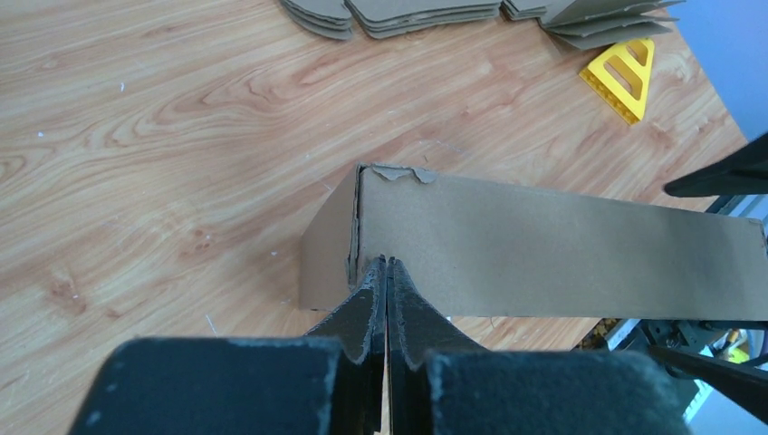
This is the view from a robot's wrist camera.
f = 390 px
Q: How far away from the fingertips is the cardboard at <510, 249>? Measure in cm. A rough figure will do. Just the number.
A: 6
